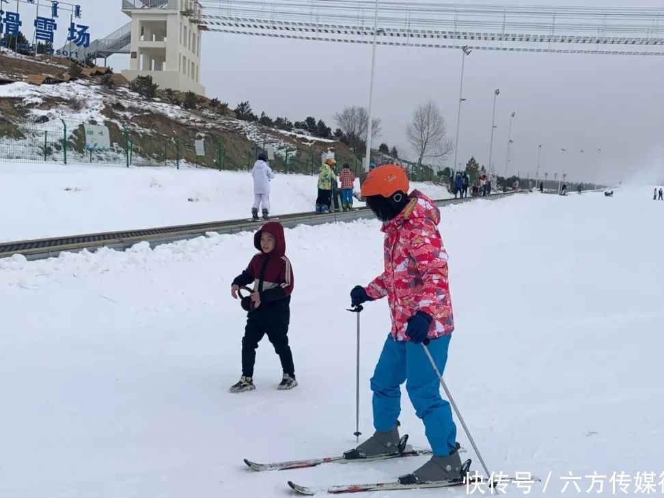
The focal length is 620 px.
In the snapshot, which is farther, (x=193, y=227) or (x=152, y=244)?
(x=193, y=227)

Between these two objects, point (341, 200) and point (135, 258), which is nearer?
point (135, 258)

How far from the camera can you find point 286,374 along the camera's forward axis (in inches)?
233

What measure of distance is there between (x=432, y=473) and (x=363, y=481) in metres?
0.43

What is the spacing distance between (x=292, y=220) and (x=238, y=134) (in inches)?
963

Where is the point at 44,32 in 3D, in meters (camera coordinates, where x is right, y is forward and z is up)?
(-22.07, 47.98, 16.64)

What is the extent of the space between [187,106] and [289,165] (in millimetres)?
12267

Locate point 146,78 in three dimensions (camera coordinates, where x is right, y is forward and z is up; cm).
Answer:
(-1293, 4343, 1186)

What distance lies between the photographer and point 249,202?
2433cm

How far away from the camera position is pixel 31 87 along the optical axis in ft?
110

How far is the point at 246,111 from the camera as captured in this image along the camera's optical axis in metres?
52.9

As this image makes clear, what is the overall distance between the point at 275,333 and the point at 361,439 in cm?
142

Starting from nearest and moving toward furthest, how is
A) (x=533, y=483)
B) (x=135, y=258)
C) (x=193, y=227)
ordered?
1. (x=533, y=483)
2. (x=135, y=258)
3. (x=193, y=227)

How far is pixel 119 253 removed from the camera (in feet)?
33.8

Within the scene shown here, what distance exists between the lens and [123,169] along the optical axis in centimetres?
2257

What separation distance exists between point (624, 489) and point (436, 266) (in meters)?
1.77

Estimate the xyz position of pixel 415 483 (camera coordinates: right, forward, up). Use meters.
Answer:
(0.50, 3.71, -1.41)

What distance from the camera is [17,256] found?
894 cm

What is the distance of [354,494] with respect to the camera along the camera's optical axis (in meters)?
3.64

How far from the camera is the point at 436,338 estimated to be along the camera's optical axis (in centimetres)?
379

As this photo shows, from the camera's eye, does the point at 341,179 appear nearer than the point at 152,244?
No

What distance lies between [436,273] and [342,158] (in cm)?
4202

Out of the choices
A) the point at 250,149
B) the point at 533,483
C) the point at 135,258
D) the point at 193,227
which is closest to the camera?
the point at 533,483
